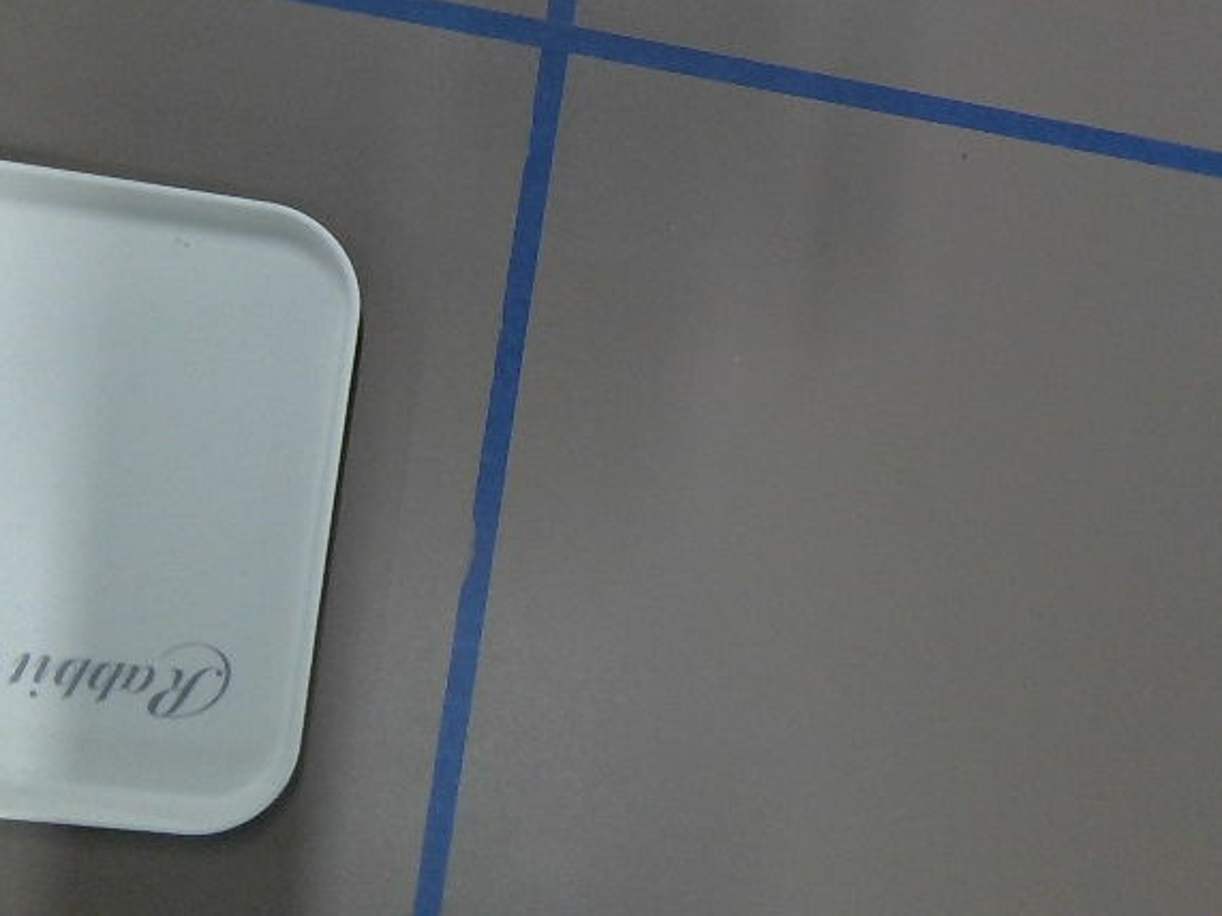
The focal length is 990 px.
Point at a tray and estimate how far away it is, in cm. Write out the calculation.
Position in the image: (172, 328)
Opposite edges: (169, 189), (169, 831)
Span in the image = 831 − 189 = 642 px
Real span ≈ 23.0 cm
Depth = focal length × real span ÷ span in the image = 990 × 23.0 ÷ 642 = 35.5 cm
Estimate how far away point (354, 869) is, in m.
0.368
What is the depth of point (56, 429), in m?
0.348
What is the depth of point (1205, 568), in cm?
40.9
